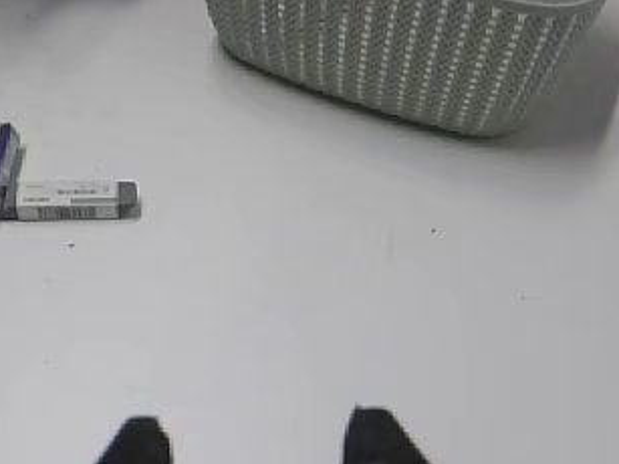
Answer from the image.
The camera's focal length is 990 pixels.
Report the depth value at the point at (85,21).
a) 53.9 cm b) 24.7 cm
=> a)
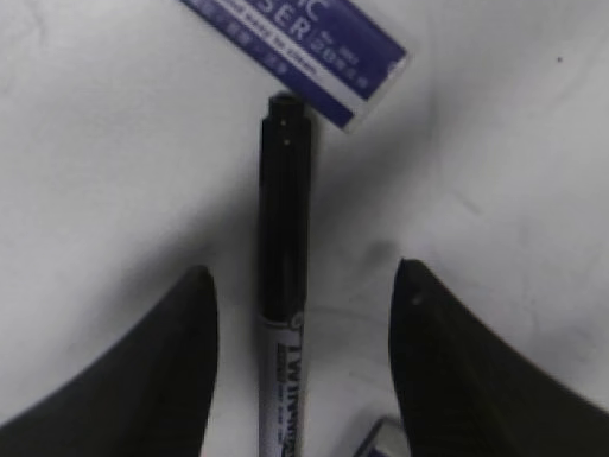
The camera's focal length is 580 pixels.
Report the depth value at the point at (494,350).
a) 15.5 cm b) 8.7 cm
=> b)
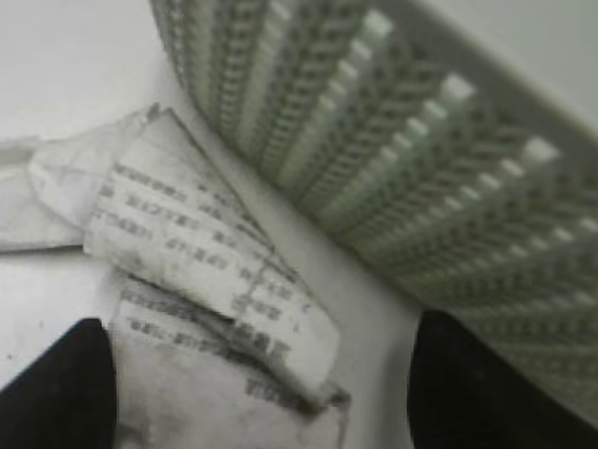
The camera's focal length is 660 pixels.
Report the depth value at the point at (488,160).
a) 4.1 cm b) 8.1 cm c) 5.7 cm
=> b)
